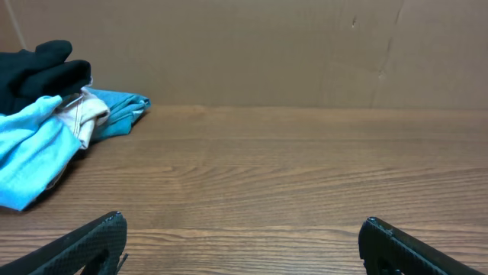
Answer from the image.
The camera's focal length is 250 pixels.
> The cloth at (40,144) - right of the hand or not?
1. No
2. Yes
1
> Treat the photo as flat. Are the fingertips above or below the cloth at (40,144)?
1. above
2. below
2
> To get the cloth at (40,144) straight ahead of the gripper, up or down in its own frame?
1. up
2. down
2
